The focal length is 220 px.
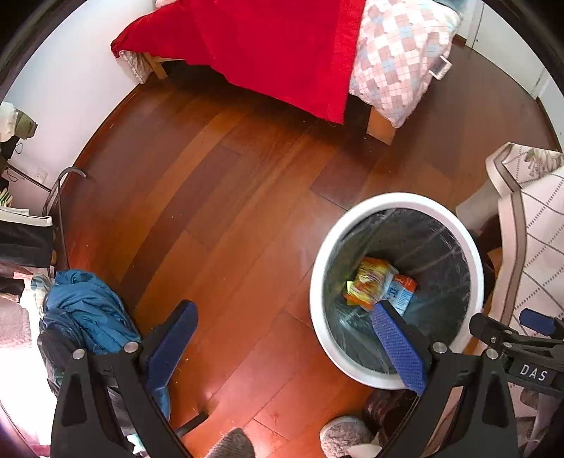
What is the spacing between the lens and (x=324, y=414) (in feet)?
1.324

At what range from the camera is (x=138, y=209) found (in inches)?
25.05

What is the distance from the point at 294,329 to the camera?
1.554 ft

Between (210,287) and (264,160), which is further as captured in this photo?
(264,160)

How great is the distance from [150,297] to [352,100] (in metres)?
0.928

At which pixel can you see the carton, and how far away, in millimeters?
(400, 292), 385 millimeters

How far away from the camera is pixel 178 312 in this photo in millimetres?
92

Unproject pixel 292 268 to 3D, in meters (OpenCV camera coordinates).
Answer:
(0.019, 0.070, 0.511)

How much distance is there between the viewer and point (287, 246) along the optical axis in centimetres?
52.7

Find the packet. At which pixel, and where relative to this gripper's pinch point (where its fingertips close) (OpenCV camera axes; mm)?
(365, 282), offset (157, 48, 260)

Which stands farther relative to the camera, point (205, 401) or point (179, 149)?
point (179, 149)

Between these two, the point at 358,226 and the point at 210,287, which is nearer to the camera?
the point at 358,226

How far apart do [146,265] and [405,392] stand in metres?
0.778

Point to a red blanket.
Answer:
(275,46)

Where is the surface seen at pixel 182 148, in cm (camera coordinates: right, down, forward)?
(-37.0, -33.1, 67.5)

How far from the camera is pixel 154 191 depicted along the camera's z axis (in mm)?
642

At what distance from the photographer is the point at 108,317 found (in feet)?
1.324

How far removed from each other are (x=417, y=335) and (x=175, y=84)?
1.322 meters

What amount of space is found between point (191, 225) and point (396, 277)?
1.778 feet

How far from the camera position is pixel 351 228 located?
25.3 centimetres
